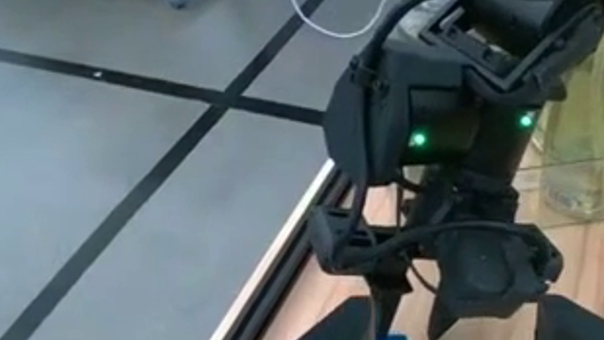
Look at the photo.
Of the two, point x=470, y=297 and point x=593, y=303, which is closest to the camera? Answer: point x=470, y=297
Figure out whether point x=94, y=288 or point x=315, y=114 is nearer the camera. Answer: point x=94, y=288
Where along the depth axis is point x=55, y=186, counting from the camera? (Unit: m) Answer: 2.0
